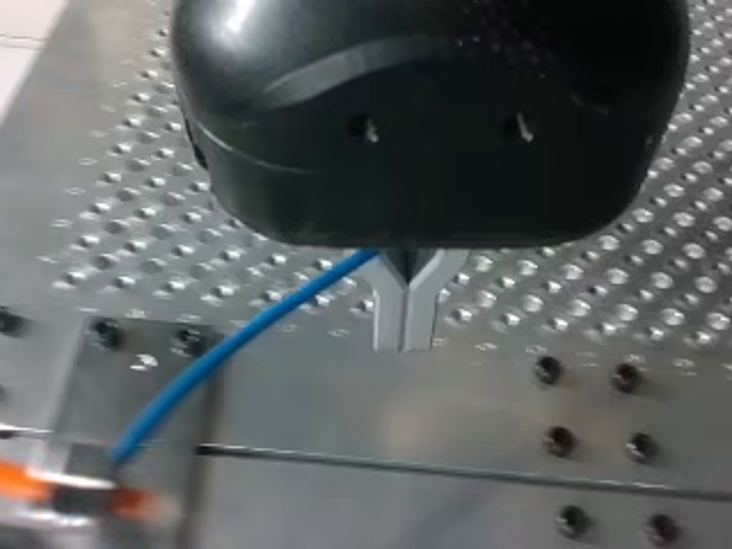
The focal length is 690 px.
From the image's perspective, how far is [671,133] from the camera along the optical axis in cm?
38.1

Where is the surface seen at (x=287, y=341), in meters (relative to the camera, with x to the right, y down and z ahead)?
(-0.031, 0.027, 0.273)

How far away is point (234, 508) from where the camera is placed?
22.9 centimetres

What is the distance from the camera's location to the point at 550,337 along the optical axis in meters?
0.287

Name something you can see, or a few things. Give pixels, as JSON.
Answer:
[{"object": "blue cable", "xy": [227, 353]}]

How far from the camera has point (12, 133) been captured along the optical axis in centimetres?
33.3

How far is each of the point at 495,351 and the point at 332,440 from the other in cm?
7.7

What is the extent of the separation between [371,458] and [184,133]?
191 mm

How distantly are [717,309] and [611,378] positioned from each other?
0.068m

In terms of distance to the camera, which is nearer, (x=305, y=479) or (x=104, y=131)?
(x=305, y=479)

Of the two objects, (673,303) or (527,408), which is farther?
(673,303)

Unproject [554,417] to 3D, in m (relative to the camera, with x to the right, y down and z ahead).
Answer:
(0.071, 0.054, 0.263)

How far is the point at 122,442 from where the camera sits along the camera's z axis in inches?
9.17

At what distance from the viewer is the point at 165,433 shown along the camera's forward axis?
240 mm

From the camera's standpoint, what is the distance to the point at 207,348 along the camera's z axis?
263 mm

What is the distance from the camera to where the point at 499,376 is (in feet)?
0.894

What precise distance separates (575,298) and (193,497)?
0.177 m

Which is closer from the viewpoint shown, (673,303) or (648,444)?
(648,444)
